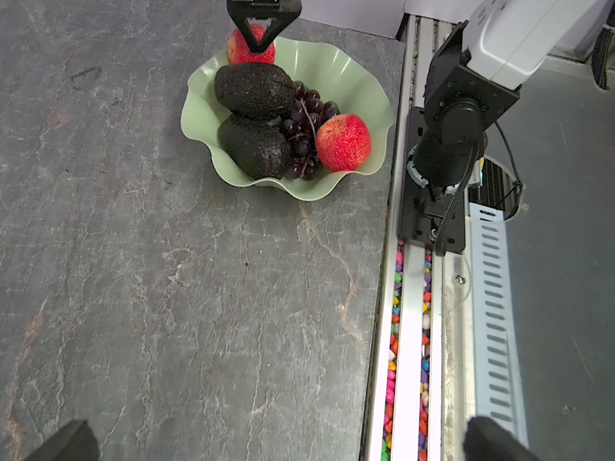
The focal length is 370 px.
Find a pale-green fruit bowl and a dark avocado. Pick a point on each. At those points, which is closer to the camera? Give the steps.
Pale-green fruit bowl: pixel (315, 63), depth ≈ 46.1 cm
Dark avocado: pixel (252, 86), depth ≈ 36.8 cm
Depths: 36.8 < 46.1
Answer: dark avocado
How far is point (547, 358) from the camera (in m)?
0.35
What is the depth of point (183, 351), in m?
0.33
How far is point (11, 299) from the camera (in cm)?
34.0
